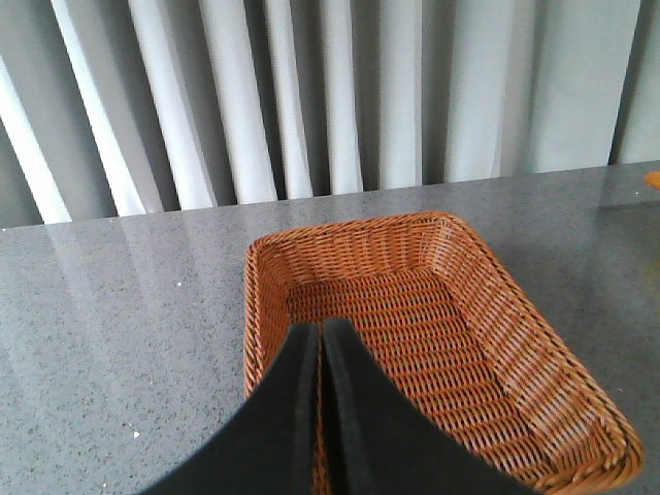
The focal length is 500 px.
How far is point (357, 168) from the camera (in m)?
0.79
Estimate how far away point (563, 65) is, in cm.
72.1
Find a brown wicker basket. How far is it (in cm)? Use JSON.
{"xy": [446, 320], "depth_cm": 49.9}
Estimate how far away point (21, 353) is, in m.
0.52
